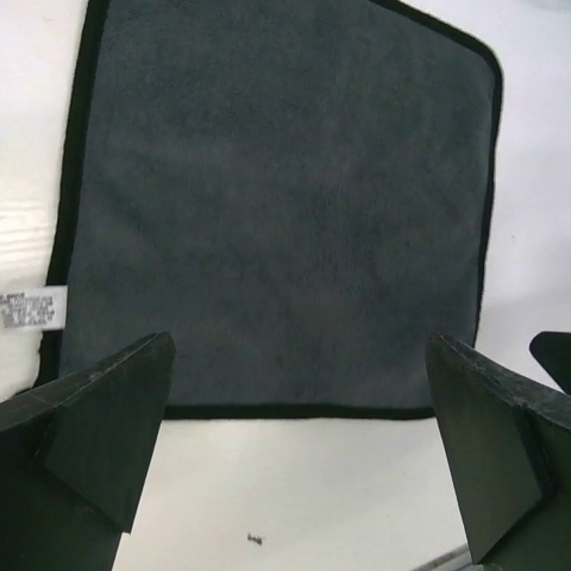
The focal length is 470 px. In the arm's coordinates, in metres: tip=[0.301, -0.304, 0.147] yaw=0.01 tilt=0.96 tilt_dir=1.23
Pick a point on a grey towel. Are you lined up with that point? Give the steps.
Grey towel: at (275, 205)
Spot straight below the gripper: (207, 319)
Offset right in the image ≈ 0.042 m
Offset up in the image ≈ 0.069 m
Image right, in the arm's axes = (cos(yaw), sin(yaw)) = (cos(0.01), sin(0.01)) = (1.000, 0.010)
Image up, in the arm's axes = (-sin(yaw), cos(yaw)) = (-0.010, 1.000)
Move = offset right × image right + offset up × image up = 0.042 × (1.000, 0.010) + 0.069 × (-0.010, 1.000) = (0.041, 0.069) m
Goal = tip + move = (0.301, -0.304) + (0.041, 0.069) = (0.342, -0.235) m
Length of the move = √(0.041² + 0.069²) = 0.080 m
Lined up (within 0.02 m)? 0.080 ≥ 0.02, so no
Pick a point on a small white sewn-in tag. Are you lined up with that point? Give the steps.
Small white sewn-in tag: at (30, 309)
Spot straight below the gripper: (207, 319)
Offset right in the image ≈ -0.089 m
Offset up in the image ≈ 0.008 m
Image right, in the arm's axes = (cos(yaw), sin(yaw)) = (cos(0.01), sin(0.01)) = (1.000, 0.010)
Image up, in the arm's axes = (-sin(yaw), cos(yaw)) = (-0.010, 1.000)
Move = offset right × image right + offset up × image up = -0.089 × (1.000, 0.010) + 0.008 × (-0.010, 1.000) = (-0.089, 0.007) m
Goal = tip + move = (0.301, -0.304) + (-0.089, 0.007) = (0.212, -0.297) m
Length of the move = √((-0.089)² + 0.007²) = 0.089 m
Lined up (within 0.02 m)? 0.089 ≥ 0.02, so no
